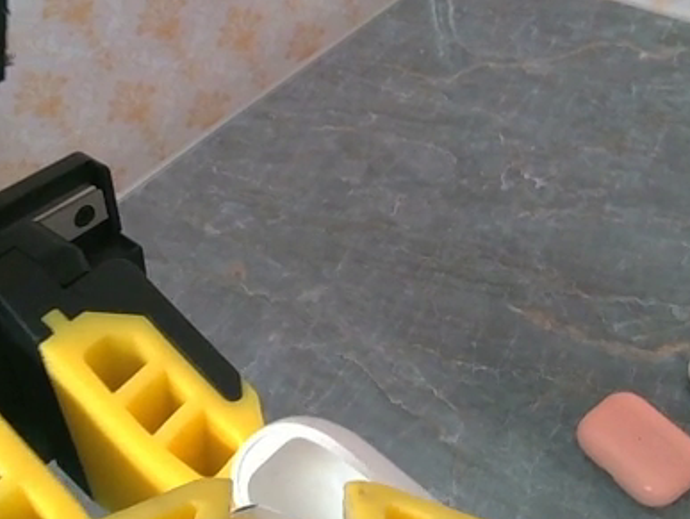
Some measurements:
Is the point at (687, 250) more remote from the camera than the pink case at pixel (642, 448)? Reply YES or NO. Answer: YES
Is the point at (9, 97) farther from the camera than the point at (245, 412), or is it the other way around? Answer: the point at (9, 97)
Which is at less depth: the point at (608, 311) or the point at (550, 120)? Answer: the point at (608, 311)
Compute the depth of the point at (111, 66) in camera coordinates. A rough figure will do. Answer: roughly 68 cm
